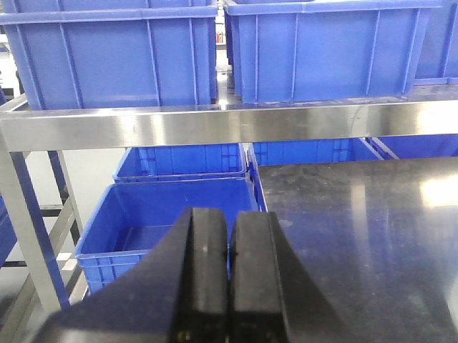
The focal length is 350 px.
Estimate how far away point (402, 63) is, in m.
0.62
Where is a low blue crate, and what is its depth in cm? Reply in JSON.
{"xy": [318, 49], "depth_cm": 60.2}
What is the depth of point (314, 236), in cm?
44.0
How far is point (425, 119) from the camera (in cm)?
58.4
